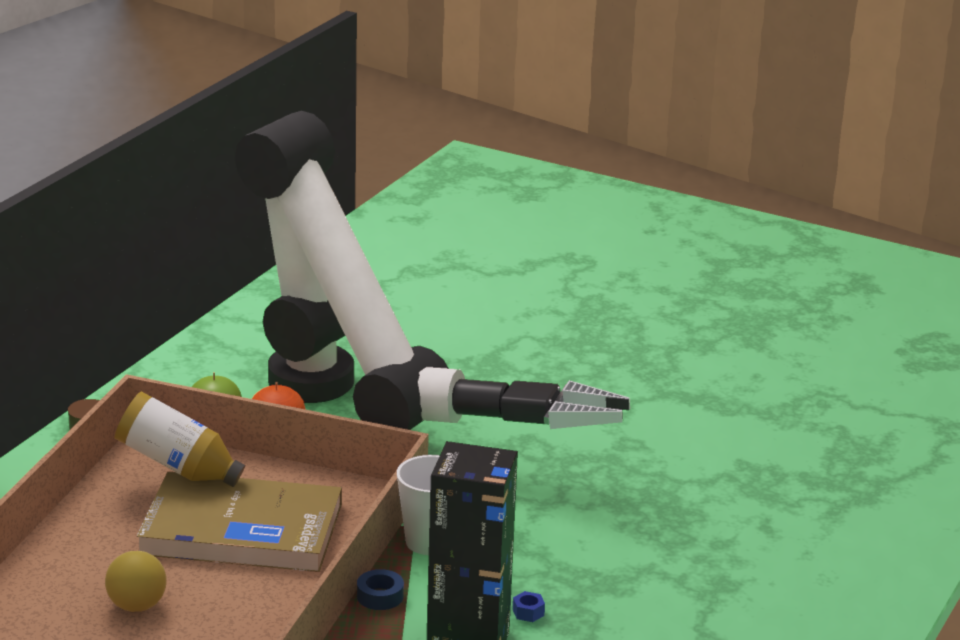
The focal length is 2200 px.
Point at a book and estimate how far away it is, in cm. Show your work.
Pixel: (242, 522)
Endpoints: (148, 512), (332, 529)
Apparent size = sqrt((332 - 148)^2 + (529 - 512)^2) = 185 px
True size ≈ 21.6 cm
Distance = focal length * true size / apparent size = 2200 * 21.6 / 185 = 256.9 cm
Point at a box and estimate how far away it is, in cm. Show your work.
Pixel: (471, 543)
Endpoints: (429, 540), (513, 544)
Apparent size = sqrt((513 - 429)^2 + (544 - 540)^2) = 84 px
True size ≈ 9.1 cm
Distance = focal length * true size / apparent size = 2200 * 9.1 / 84 = 238.3 cm
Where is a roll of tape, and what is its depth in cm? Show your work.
Pixel: (380, 582)
Endpoints: (357, 589), (403, 589)
Apparent size = 403 - 357 = 46 px
True size ≈ 5.1 cm
Distance = focal length * true size / apparent size = 2200 * 5.1 / 46 = 243.9 cm
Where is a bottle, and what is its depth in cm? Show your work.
Pixel: (176, 441)
Endpoints: (124, 413), (240, 476)
Apparent size = sqrt((240 - 124)^2 + (476 - 413)^2) = 132 px
True size ≈ 15.4 cm
Distance = focal length * true size / apparent size = 2200 * 15.4 / 132 = 256.7 cm
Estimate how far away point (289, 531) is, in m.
2.520
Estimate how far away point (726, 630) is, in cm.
242.4
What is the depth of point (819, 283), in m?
3.204
